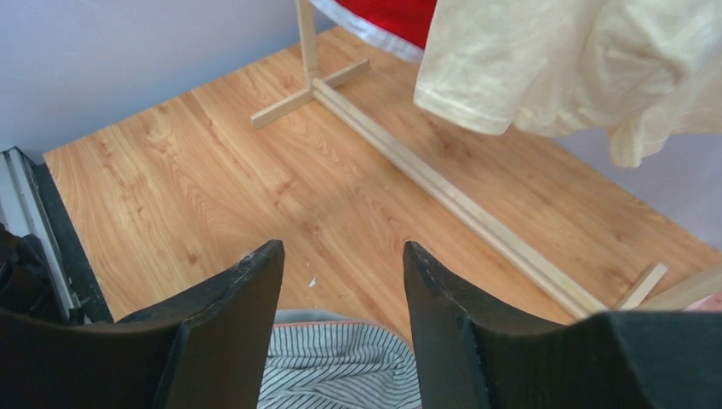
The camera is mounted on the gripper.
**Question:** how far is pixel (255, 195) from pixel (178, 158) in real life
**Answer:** 161 mm.

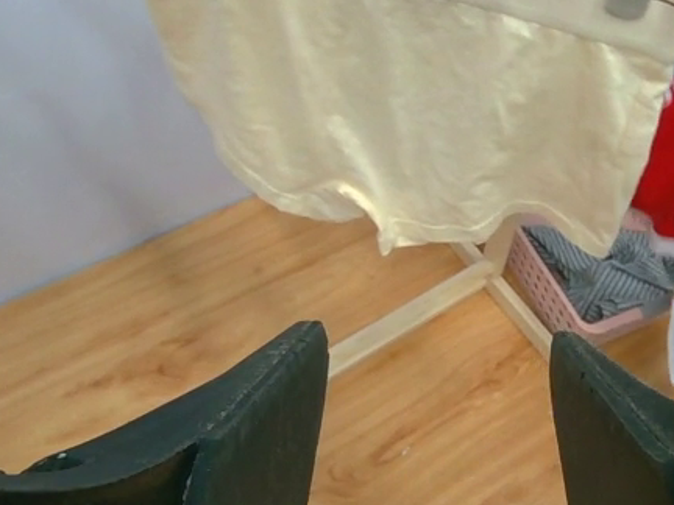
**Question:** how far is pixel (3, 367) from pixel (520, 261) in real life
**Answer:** 520 mm.

